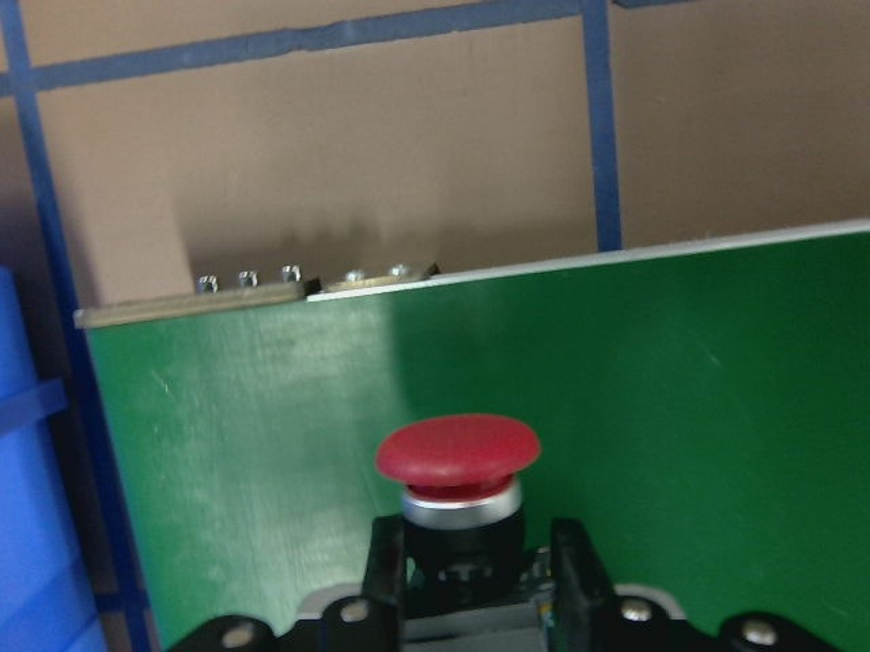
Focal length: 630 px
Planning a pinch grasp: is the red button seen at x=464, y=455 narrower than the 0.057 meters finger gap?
Yes.

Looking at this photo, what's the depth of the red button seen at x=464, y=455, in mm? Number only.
148

